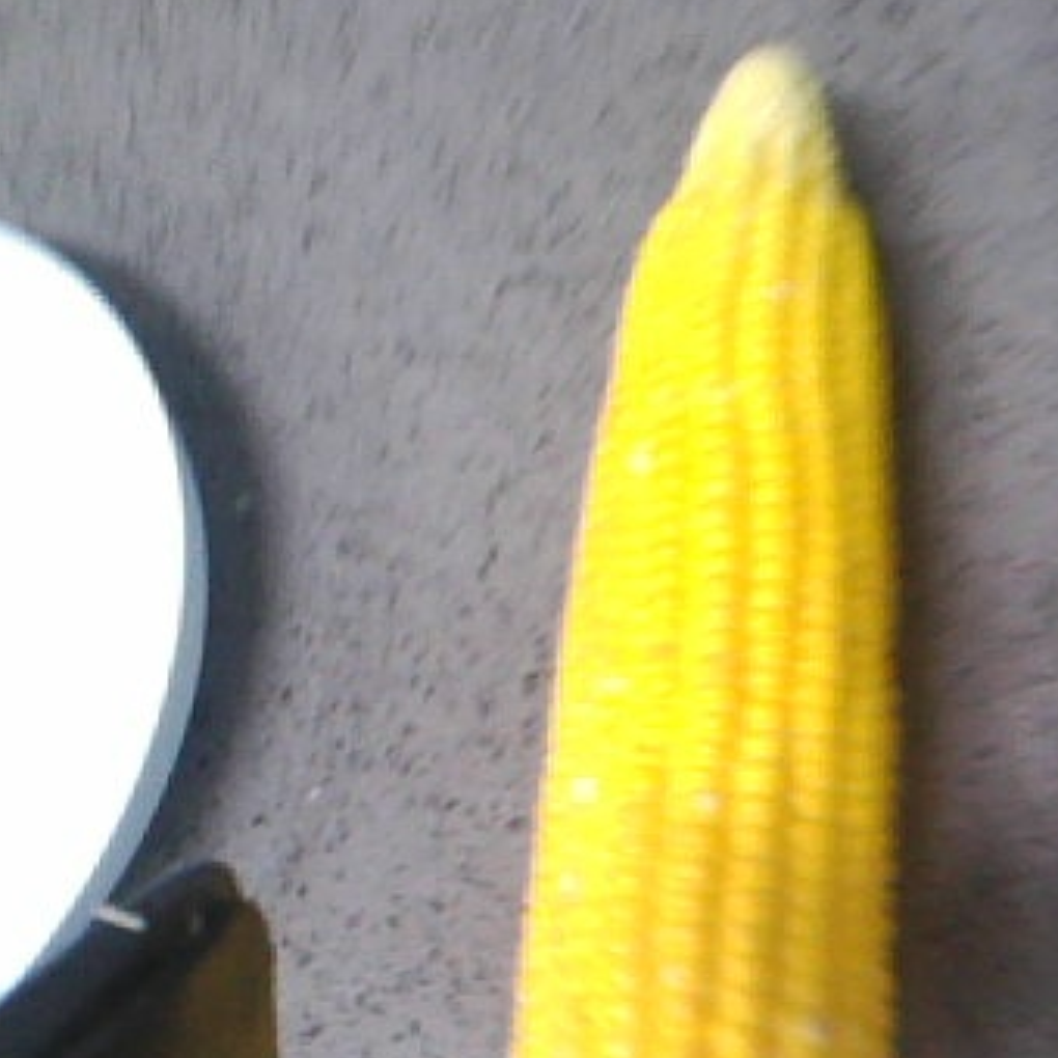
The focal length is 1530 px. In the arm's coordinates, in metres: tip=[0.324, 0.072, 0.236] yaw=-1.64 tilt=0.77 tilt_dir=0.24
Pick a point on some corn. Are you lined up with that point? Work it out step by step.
Corn: at (723, 676)
Spot straight below the gripper: (1019, 1039)
Error right in the picture ≈ -0.029 m
Error up in the picture ≈ 0.044 m
Picture right, in the arm's axes = (cos(yaw), sin(yaw)) = (cos(-1.64), sin(-1.64)) = (-0.069, -0.998)
Picture up, in the arm's axes = (-sin(yaw), cos(yaw)) = (0.998, -0.069)
Move = error right * picture right + error up * picture up = -0.029 * (-0.069, -0.998) + 0.044 * (0.998, -0.069) = (0.046, 0.026) m
New position = tip + move = (0.324, 0.072) + (0.046, 0.026) = (0.370, 0.098) m
Length of the move = sqrt(0.046^2 + 0.026^2) = 0.053 m
Lined up (within 0.02 m)? 0.053 >= 0.02, so no
